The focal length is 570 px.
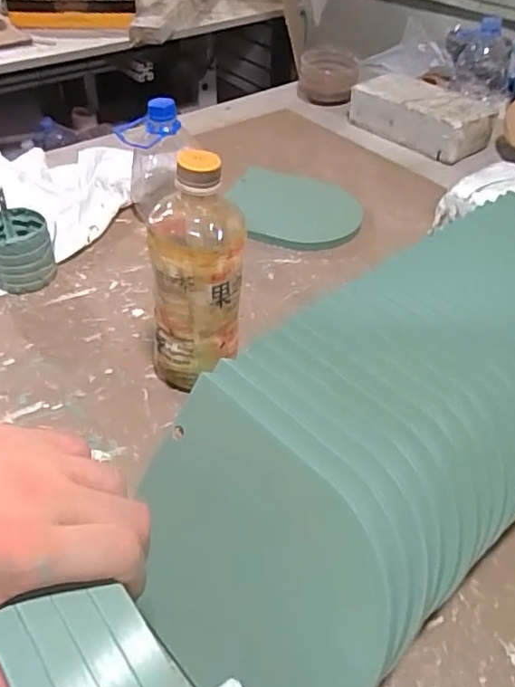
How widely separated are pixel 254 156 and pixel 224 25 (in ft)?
2.514

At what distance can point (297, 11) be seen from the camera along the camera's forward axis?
1.558m

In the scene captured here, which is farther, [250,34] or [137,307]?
[250,34]

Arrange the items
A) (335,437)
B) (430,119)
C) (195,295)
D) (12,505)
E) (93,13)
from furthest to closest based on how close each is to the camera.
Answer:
(93,13) > (430,119) > (195,295) > (335,437) > (12,505)

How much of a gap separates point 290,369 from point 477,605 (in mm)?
195

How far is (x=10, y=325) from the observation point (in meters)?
0.555

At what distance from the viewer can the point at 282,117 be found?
92.7 centimetres

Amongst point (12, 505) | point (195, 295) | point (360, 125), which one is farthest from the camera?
point (360, 125)

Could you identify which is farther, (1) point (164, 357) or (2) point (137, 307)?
(2) point (137, 307)

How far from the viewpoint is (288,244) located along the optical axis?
0.650m

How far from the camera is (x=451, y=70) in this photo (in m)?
1.051

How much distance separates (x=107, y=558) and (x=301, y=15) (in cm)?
166.8

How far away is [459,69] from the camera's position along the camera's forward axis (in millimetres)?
1040

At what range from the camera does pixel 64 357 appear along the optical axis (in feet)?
1.715

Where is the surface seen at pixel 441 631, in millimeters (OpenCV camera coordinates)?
(114, 178, 362)

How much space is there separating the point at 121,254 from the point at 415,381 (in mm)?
412

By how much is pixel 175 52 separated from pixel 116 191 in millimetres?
1539

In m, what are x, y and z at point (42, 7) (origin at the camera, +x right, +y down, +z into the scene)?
(-0.529, -0.825, 1.371)

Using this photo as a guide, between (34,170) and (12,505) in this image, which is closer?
(12,505)

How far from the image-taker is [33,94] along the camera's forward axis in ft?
6.416

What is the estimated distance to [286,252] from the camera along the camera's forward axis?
0.645 m

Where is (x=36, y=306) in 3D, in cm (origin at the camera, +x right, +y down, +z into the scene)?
(-22.6, -3.8, 57.9)

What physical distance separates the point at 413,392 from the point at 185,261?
174 millimetres
